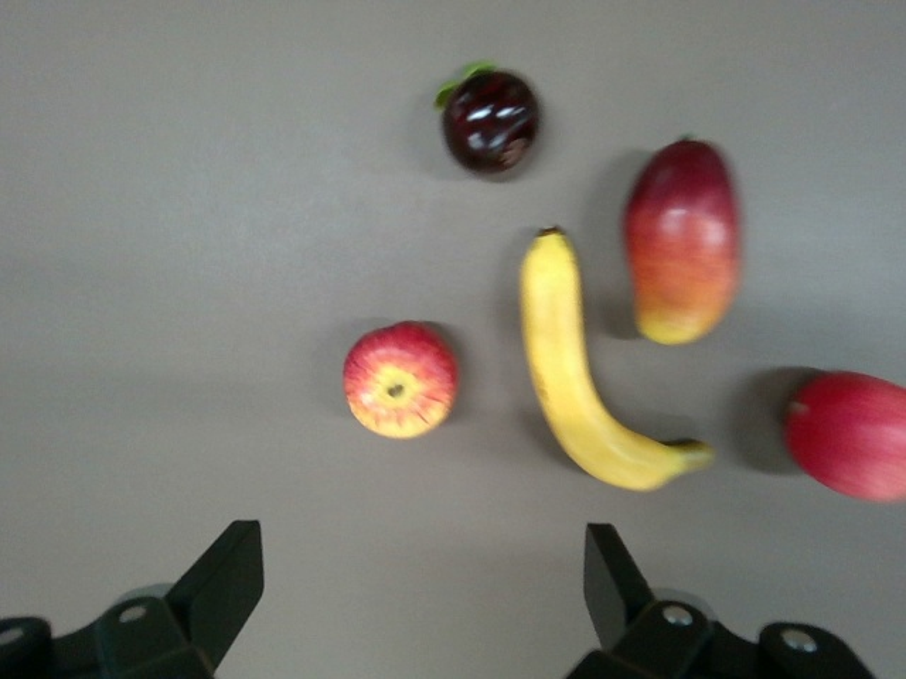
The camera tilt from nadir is 9 deg.
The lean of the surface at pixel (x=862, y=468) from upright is 63 deg.
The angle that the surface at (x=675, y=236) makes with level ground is 19 deg.
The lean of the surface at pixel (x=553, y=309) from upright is 85 deg.
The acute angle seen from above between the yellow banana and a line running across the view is 54 deg.
